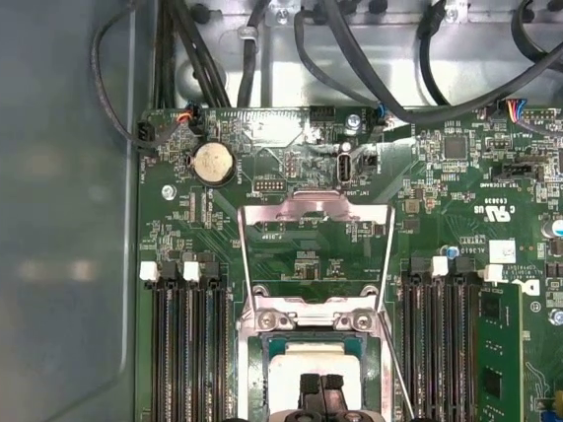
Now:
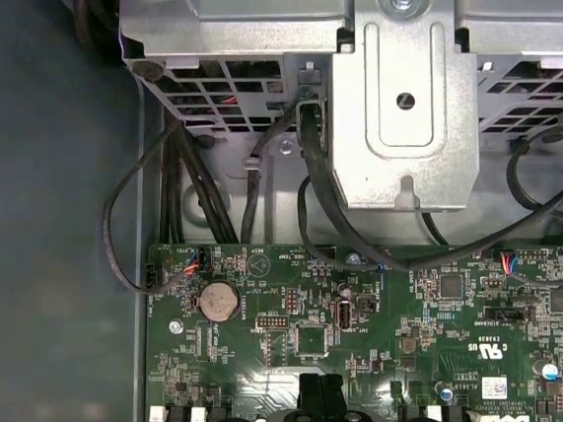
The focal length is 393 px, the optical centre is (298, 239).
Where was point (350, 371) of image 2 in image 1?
[351, 235]
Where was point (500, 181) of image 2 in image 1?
[504, 48]
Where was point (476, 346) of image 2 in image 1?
[483, 208]
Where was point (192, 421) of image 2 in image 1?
[185, 277]
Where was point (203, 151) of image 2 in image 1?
[198, 25]
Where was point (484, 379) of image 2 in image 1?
[491, 242]
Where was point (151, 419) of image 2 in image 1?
[142, 276]
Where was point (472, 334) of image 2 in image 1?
[478, 196]
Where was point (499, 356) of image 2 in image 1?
[506, 218]
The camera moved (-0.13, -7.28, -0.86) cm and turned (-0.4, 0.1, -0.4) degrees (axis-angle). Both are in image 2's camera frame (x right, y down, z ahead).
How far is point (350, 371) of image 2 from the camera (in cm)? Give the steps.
Same point in image 1: (351, 235)
Lens distortion: small
Corrected for the turn = (351, 235) rotated by (0.4, -0.1, 0.4) degrees = (350, 233)
Shift in y = 233 - 371 = -138 px
Pixels from centre = 233 - 239 = -6 px
Depth = (focal length * move down - pixels from centre * move ahead) / shift = (393 * (-7.28) - (-6) * (-0.86)) / (-138) = (-2861.04 - 5.16) / (-138) = -2866.2 / (-138) = 20.8 cm
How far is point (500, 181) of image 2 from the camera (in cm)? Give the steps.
Same point in image 1: (504, 48)
Lens distortion: small
Corrected for the turn = (504, 48) rotated by (0.4, -0.1, 0.4) degrees = (505, 46)
Shift in y = 46 - 181 = -135 px
Pixels from centre = 46 - 239 = -193 px
Depth = (focal length * move down - pixels from centre * move ahead) / shift = (393 * (-7.28) - (-193) * (-0.86)) / (-135) = (-2861.04 - 165.98) / (-135) = -3027.02 / (-135) = 22.4 cm
